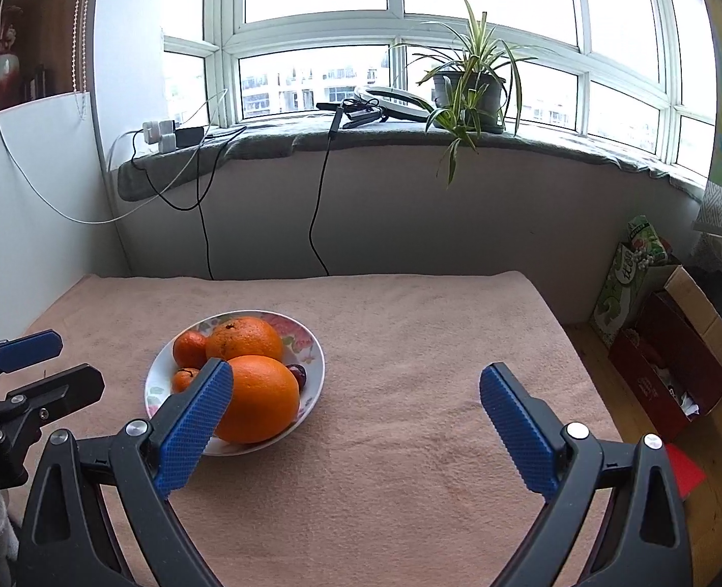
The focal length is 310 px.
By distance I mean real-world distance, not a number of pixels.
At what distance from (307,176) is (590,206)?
0.578 m

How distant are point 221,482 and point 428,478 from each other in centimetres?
15.9

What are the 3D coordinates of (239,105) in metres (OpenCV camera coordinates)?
(-0.513, -0.786, 1.077)

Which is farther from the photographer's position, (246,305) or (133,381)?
(246,305)

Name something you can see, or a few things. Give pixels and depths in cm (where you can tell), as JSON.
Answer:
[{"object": "dark red fruit", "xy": [296, 375]}, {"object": "potted plant", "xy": [469, 89], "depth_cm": 35.1}, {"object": "windowsill", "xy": [352, 139], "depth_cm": 46.7}]

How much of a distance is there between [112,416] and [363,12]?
1372mm

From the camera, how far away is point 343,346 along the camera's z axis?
332 mm

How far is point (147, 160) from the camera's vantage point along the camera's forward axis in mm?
478

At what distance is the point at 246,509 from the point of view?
0.586 ft

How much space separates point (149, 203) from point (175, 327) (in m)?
0.343

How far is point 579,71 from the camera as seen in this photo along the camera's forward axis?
88.6 centimetres

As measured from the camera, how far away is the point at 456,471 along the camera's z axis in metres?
0.205

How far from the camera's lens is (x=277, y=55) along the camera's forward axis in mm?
975

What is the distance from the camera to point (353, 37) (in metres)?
0.902

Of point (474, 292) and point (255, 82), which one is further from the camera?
point (255, 82)

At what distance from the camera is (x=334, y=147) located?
47.1cm

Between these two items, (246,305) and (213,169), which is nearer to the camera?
(246,305)

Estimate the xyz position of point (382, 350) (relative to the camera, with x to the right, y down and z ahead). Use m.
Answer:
(0.023, 0.059, 0.326)
